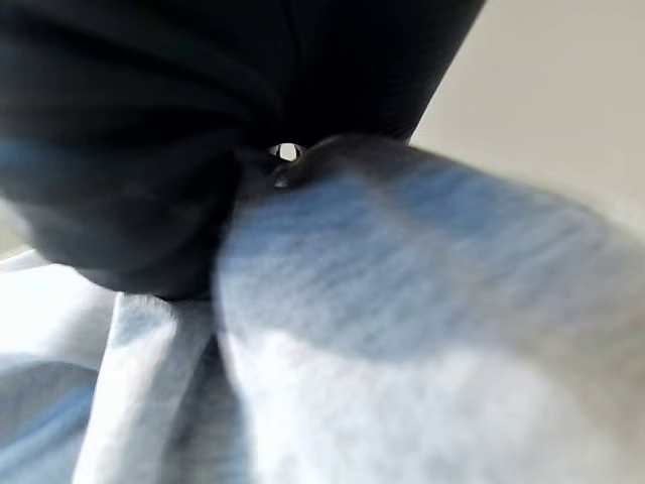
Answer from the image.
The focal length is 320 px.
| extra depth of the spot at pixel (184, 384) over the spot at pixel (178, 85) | 2.8 cm |
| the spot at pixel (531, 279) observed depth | 6.2 cm |
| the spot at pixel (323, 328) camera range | 6.3 cm |
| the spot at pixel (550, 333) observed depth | 5.8 cm |
